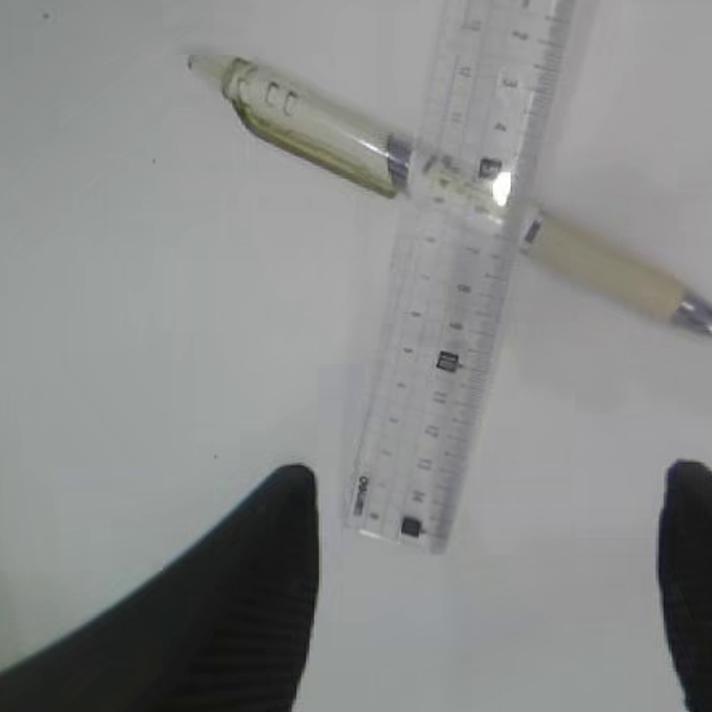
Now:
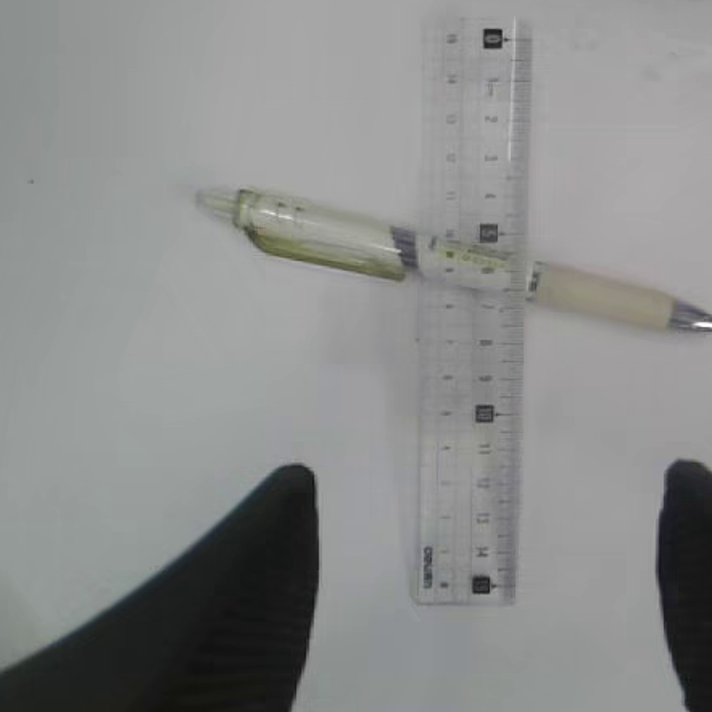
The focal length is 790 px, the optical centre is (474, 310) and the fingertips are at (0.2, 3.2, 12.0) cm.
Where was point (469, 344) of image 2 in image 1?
[446, 285]
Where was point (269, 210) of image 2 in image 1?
[261, 89]
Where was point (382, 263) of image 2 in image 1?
[371, 174]
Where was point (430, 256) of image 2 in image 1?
[422, 180]
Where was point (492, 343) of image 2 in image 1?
[469, 291]
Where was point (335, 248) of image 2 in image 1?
[325, 147]
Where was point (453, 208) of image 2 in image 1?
[456, 132]
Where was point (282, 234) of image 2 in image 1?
[271, 118]
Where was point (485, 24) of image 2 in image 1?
out of view
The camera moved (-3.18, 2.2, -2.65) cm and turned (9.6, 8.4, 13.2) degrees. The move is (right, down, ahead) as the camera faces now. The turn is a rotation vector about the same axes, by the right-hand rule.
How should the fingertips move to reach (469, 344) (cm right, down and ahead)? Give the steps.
In image 1: (446, 285)
Lens distortion: small
With the camera's turn undone = (446, 285) rotated by (-9.6, -8.4, -13.2) degrees = (339, 439)
Parallax in x = 339 - 469 = -130 px
Pixels from centre = 339 - 474 = -135 px
Depth = (focal length * move right - pixels from centre * move ahead) / parallax = (790 * (-3.18) - (-135) * (-2.65)) / (-130) = (-2512.2 - 357.75) / (-130) = -2869.95 / (-130) = 22.1 cm
Right of the camera = (x - centre x) * depth / focal length = (469 - 474) * 22.1 / 790 = -0.1 cm
Down from the camera = (y - centre y) * depth / focal length = (344 - 310) * 22.1 / 790 = 1.0 cm
Offset = (right, down, depth) - fingertips = (-0.1, 1.0, 22.1) - (0.2, 3.2, 12.0) = (-0.3, -2.2, 10.1) cm
Between the fingers? no
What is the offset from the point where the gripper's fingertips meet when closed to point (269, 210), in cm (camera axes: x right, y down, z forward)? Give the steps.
In image 1: (261, 89)
Lens distortion: small
With the camera's turn undone = (261, 89) rotated by (-9.6, -8.4, -13.2) degrees = (107, 286)
Parallax in x = 107 - 269 = -162 px
Pixels from centre = 107 - 474 = -367 px
Depth = (focal length * move right - pixels from centre * move ahead) / parallax = (790 * (-3.18) - (-367) * (-2.65)) / (-162) = (-2512.2 - 972.55) / (-162) = -3484.75 / (-162) = 21.5 cm
Right of the camera = (x - centre x) * depth / focal length = (269 - 474) * 21.5 / 790 = -5.6 cm
Down from the camera = (y - centre y) * depth / focal length = (210 - 310) * 21.5 / 790 = -2.7 cm
Offset = (right, down, depth) - fingertips = (-5.6, -2.7, 21.5) - (0.2, 3.2, 12.0) = (-5.8, -5.9, 9.5) cm
Between the fingers? no
